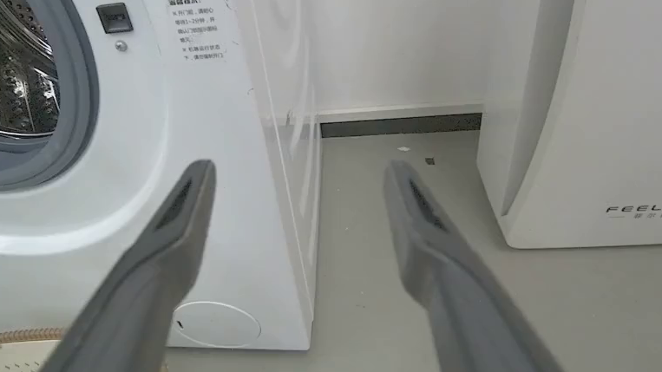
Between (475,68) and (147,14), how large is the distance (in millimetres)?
714

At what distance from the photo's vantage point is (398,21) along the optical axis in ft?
2.609

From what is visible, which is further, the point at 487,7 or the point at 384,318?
the point at 487,7

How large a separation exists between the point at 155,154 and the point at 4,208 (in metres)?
0.223

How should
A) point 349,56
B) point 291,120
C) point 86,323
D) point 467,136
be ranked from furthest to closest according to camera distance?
point 467,136
point 349,56
point 291,120
point 86,323

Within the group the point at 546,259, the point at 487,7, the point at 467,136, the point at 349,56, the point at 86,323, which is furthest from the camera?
the point at 467,136

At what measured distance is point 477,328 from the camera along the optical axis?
7.5 cm

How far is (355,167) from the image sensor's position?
35.54 inches

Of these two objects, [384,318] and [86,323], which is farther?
[384,318]

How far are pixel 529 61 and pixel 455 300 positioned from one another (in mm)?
515

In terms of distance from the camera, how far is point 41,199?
437mm

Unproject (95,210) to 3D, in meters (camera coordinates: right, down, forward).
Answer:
(-0.252, 0.026, 0.440)

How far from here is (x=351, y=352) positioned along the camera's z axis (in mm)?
610

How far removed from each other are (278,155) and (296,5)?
1.014ft

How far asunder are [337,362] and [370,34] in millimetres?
579

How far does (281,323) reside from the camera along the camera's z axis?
54.0 centimetres

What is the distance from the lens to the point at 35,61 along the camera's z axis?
643 millimetres

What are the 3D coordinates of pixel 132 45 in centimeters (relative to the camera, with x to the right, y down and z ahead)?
(-15.6, -11.1, 31.5)

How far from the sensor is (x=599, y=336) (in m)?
0.600

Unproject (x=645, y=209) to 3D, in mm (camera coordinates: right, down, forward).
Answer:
(428, 31, 618)

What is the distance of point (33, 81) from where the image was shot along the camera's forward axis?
0.637m

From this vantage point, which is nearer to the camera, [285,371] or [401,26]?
[285,371]

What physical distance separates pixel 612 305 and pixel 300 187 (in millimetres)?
461
